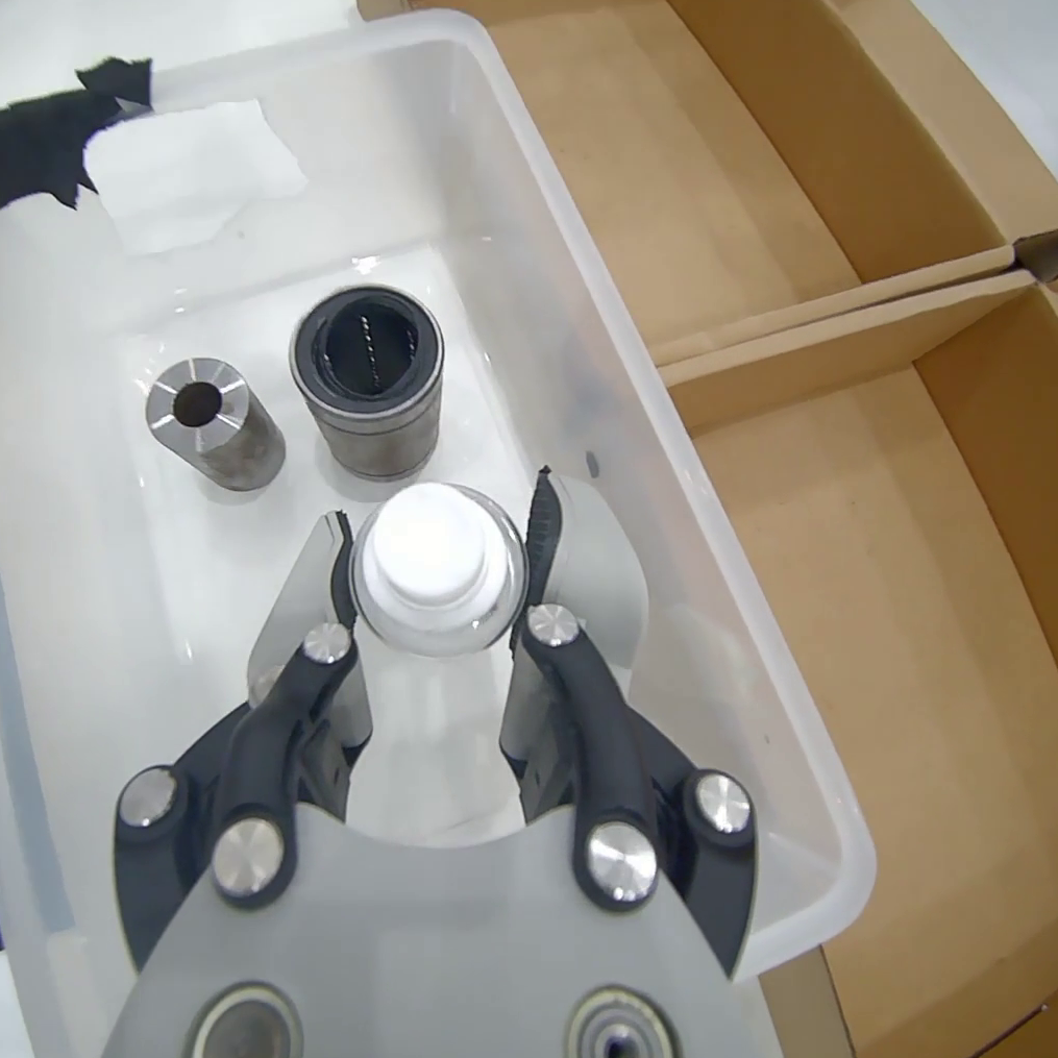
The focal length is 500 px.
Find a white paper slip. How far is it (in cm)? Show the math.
Location: (198, 179)
Opposite edges: (165, 114), (222, 228)
Apparent size = √((222 - 165)² + (228 - 114)²) = 127 px
Actual size ≈ 4.6 cm
Depth = focal length × actual size / apparent size = 500 × 4.6 / 127 = 18.1 cm
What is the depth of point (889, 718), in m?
0.211
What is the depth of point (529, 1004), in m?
0.046
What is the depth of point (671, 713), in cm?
18.3
